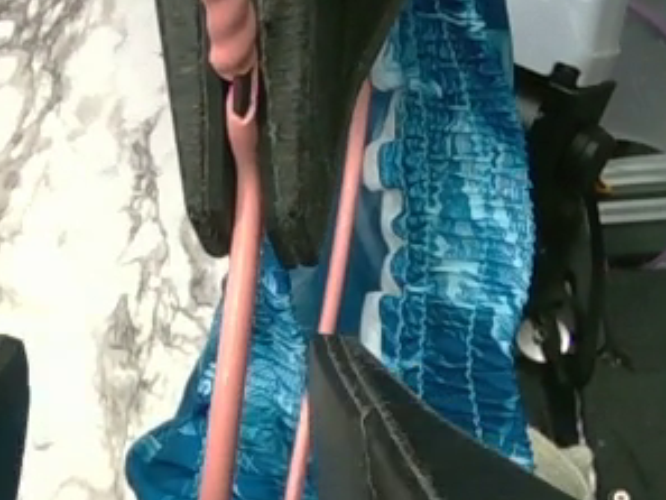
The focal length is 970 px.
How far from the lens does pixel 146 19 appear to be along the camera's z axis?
0.75 metres

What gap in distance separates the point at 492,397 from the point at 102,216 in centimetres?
48.4

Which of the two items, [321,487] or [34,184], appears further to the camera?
[34,184]

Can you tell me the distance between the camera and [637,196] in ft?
2.02

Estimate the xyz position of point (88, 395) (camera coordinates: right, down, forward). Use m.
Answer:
(-0.152, 0.090, 0.589)

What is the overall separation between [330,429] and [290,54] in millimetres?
47

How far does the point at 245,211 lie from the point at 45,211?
57.3 centimetres

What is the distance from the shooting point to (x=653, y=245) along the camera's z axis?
0.60m

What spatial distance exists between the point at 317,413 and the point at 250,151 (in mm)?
39

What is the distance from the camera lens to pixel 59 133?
70.2 centimetres

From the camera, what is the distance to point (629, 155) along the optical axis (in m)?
0.63

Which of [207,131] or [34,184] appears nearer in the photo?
[207,131]

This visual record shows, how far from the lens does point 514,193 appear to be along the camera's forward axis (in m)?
0.23

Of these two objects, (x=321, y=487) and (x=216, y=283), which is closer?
(x=321, y=487)

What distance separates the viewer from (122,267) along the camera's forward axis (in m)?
0.64

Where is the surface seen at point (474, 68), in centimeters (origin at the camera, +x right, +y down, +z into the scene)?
(3.1, -4.2, 22.6)

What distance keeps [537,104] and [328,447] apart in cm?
38.9

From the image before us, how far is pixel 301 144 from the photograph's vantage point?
0.12m

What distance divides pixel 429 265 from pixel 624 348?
0.38m

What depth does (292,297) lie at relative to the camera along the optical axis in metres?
0.23

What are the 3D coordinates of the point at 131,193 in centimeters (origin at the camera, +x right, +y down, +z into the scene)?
(-14.2, -3.9, 66.5)
